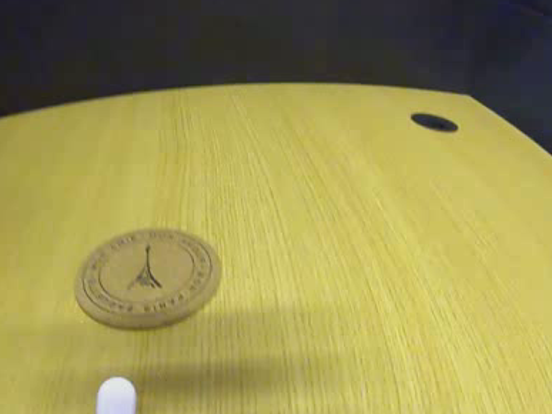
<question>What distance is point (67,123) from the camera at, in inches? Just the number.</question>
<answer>19.5</answer>
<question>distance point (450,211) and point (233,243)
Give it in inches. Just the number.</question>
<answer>6.8</answer>
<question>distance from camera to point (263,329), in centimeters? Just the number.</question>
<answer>22.5</answer>
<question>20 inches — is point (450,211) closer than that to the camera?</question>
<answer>Yes.</answer>
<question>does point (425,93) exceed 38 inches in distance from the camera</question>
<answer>No.</answer>
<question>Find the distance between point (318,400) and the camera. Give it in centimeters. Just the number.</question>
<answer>19.0</answer>
